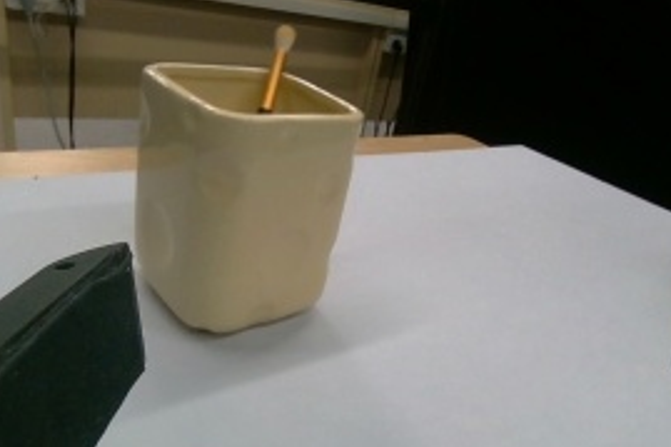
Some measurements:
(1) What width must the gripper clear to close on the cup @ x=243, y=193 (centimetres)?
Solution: 9.7
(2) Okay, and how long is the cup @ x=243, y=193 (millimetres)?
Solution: 136
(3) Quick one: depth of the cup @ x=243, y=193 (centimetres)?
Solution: 22.1
